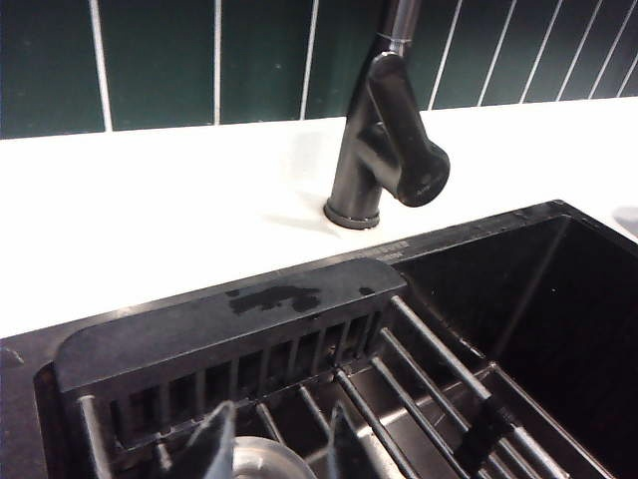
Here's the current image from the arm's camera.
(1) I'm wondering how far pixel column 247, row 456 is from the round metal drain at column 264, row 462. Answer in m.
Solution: Looks like 0.010 meters.
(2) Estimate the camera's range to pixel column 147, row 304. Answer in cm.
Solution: That's 26.0 centimeters.
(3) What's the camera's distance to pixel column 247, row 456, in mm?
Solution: About 254 millimeters from the camera.
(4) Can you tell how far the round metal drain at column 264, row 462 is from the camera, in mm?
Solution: 254 millimeters, roughly.
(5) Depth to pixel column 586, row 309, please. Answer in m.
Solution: Approximately 0.441 meters.
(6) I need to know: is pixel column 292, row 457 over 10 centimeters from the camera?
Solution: yes
